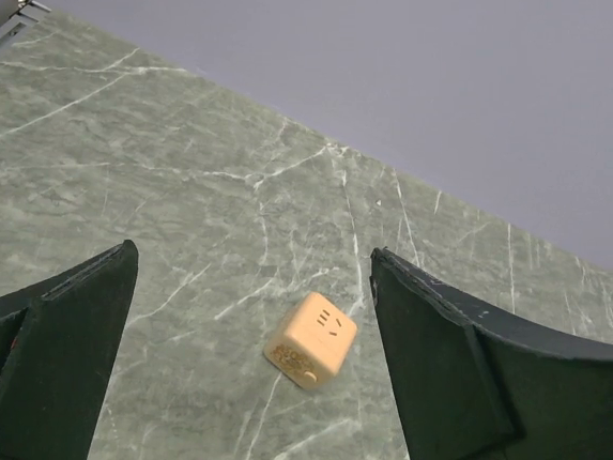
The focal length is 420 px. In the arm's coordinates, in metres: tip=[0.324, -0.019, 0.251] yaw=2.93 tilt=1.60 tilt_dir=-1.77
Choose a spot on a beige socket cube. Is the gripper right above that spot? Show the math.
Beige socket cube: at (309, 345)
Where the gripper would land: (125, 417)
Error right in the image ≈ 0.128 m
Error up in the image ≈ 0.059 m
Image right, in the arm's axes = (cos(yaw), sin(yaw)) = (cos(2.93), sin(2.93)) = (-0.978, 0.210)
Image up, in the arm's axes = (-sin(yaw), cos(yaw)) = (-0.210, -0.978)
Move = error right * image right + error up * image up = 0.128 * (-0.978, 0.210) + 0.059 * (-0.210, -0.978) = (-0.138, -0.031) m
Target = tip + move = (0.324, -0.019) + (-0.138, -0.031) = (0.186, -0.050) m
Length of the move = sqrt((-0.138)^2 + (-0.031)^2) = 0.141 m
Lined up (within 0.02 m)? 0.141 >= 0.02, so no
